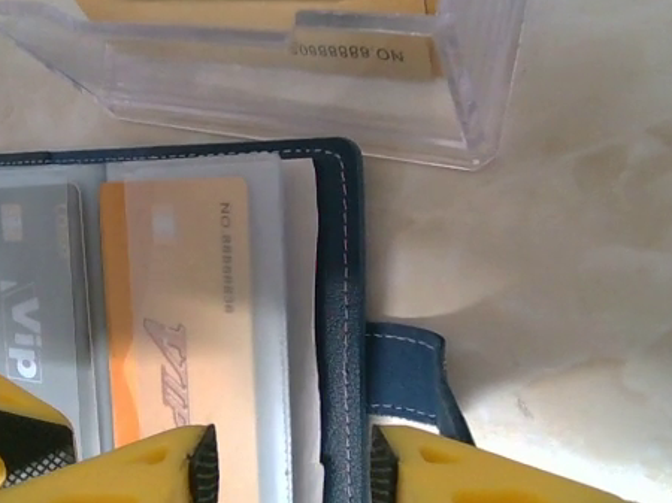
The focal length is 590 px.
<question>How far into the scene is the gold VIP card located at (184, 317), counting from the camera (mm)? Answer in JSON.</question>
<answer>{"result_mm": 138}</answer>
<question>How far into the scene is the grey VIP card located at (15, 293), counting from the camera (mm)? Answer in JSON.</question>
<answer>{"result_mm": 165}</answer>
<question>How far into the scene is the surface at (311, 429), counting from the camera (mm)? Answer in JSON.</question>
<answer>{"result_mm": 131}</answer>
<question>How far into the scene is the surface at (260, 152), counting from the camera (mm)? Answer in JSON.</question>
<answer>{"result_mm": 129}</answer>
